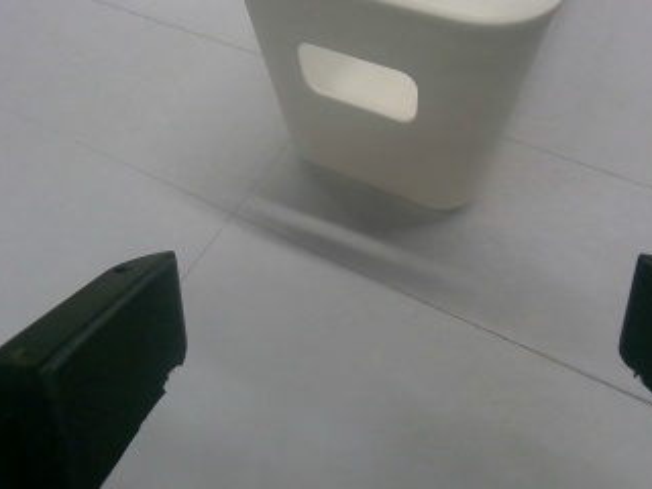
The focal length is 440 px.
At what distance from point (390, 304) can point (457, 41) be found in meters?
0.10

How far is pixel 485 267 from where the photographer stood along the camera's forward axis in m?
0.17

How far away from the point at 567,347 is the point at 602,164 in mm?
90

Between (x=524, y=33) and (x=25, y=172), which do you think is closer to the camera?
(x=524, y=33)

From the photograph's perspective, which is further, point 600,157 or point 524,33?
point 600,157

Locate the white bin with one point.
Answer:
(408, 92)

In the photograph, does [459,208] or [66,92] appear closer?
[459,208]

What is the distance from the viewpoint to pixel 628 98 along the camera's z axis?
0.680ft

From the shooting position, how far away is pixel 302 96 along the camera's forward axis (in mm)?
158

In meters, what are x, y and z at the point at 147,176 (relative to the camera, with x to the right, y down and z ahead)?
(-0.083, -0.032, 0.214)

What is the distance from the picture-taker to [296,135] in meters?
0.18

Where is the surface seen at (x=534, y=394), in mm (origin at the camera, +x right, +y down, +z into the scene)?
(73, 52, 149)

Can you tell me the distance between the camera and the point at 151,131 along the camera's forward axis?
0.23m

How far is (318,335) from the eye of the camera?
0.17 meters

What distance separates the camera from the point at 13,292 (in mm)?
192

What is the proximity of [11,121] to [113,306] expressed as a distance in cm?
22.7

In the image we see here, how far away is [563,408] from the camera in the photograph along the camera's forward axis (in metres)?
0.15

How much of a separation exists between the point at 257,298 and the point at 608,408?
133 mm
